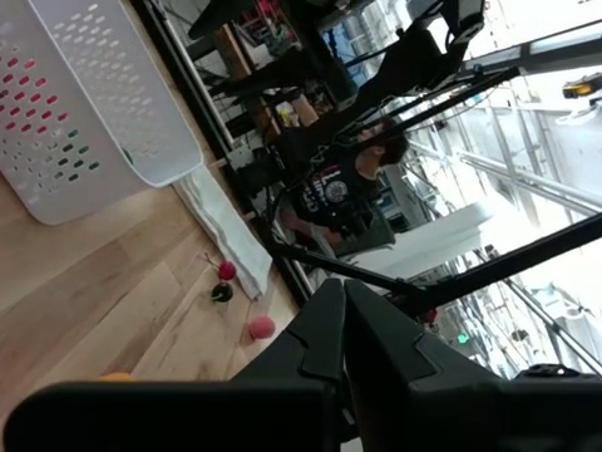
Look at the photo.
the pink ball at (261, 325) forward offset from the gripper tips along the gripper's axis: 14.0 in
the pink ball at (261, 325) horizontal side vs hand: Left
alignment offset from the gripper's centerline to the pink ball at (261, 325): 3.1 in left, then 9.5 in down
